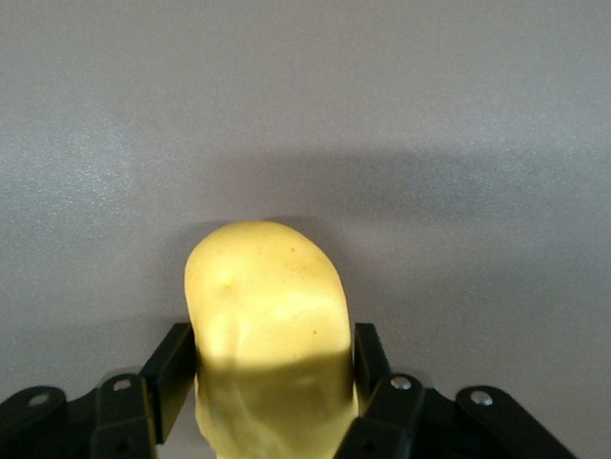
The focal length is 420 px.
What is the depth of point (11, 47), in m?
0.17
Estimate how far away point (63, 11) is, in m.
0.17
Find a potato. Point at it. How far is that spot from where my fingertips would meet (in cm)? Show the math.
Where the fingertips would meet: pixel (274, 361), depth ≈ 16.4 cm
Potato: pixel (262, 289), depth ≈ 13.8 cm
Ahead = object depth - fingertip depth = 13.8 - 16.4 = -2.6 cm
Right of the fingertips ≈ -0.2 cm
Down from the fingertips ≈ -3.4 cm
Total distance = √(ahead² + right² + down²) = √((-2.6)² + (-0.2)² + (-3.4)²) = 4.3 cm
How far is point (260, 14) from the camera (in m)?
0.17
